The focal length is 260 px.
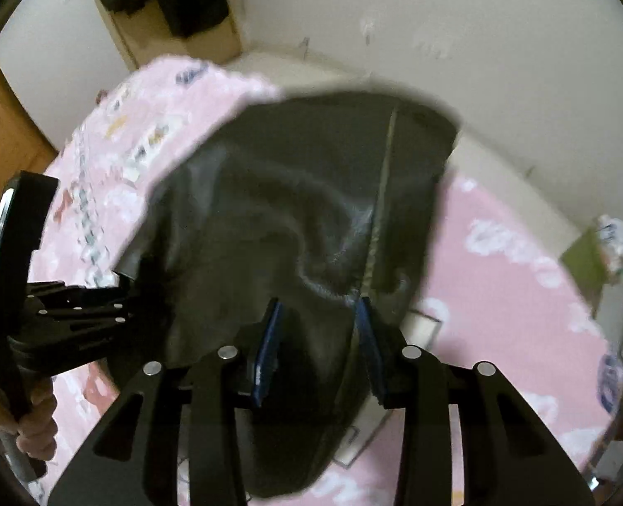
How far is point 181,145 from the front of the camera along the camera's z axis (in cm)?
46.8

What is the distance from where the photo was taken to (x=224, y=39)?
1375 mm

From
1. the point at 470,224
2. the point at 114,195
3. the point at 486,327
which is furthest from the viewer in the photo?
the point at 114,195

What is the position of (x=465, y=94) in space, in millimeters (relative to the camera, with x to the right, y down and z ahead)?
(653, -667, 796)

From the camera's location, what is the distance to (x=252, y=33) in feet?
4.423

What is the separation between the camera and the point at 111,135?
60.0 centimetres

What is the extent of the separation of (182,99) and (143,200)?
35.4cm

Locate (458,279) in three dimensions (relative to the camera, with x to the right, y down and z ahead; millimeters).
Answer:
(171, 32, 267)

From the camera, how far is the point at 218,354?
0.076m

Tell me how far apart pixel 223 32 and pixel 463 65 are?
1.690 meters

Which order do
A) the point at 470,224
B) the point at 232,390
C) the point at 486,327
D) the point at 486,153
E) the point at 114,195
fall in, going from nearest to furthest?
the point at 232,390 < the point at 486,327 < the point at 470,224 < the point at 114,195 < the point at 486,153

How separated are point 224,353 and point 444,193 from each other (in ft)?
1.055

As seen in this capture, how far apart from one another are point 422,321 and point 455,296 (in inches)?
1.96

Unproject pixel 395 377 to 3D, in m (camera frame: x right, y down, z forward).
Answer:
(0.025, 0.037, 0.068)

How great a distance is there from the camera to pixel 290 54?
1347mm

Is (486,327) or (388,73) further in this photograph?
(388,73)

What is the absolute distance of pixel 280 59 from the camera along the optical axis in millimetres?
1450

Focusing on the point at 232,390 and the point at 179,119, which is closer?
the point at 232,390

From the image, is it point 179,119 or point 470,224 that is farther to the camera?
point 179,119

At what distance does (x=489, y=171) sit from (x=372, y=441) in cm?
113.7

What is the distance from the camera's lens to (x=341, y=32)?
961 millimetres

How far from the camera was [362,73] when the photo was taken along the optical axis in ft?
3.687

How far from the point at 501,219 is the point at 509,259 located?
0.057 meters
